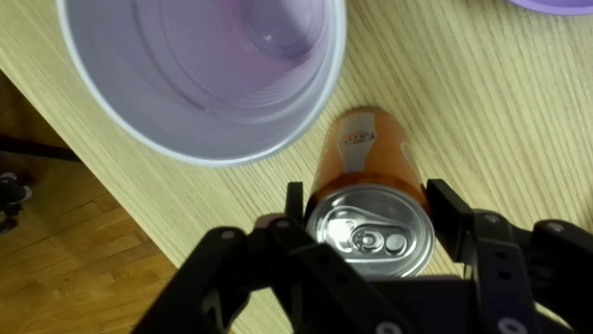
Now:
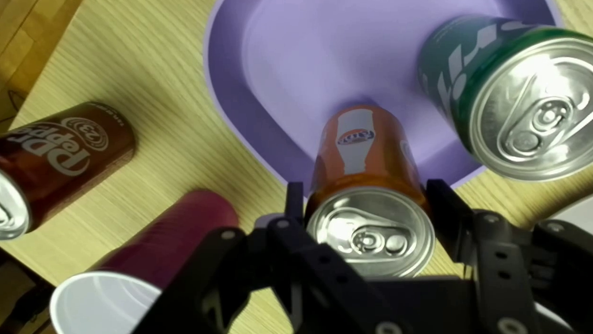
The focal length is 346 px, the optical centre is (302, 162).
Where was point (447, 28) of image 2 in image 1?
out of view
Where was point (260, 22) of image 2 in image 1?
out of view
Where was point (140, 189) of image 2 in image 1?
out of view
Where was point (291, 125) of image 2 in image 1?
out of view
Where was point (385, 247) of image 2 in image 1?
moved
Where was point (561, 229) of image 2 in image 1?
on the gripper
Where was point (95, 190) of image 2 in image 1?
out of view
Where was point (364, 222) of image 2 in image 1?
moved
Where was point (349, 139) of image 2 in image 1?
moved
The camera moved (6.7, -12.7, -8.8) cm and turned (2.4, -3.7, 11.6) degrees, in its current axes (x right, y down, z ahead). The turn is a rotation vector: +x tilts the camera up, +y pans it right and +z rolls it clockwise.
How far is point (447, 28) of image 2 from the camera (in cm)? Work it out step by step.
Match in image 1: out of view, so can't triangulate
Estimated depth ≈ 19.0 cm
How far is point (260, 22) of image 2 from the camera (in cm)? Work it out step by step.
Match in image 1: out of view, so can't triangulate
Estimated depth ≈ 22.7 cm
